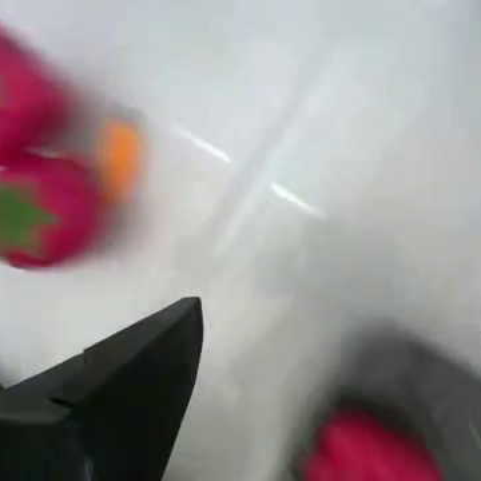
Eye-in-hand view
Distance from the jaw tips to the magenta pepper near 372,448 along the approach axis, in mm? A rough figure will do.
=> About 92 mm.
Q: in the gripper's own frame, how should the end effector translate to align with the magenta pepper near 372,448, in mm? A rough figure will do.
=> Right by 29 mm, down by 134 mm.
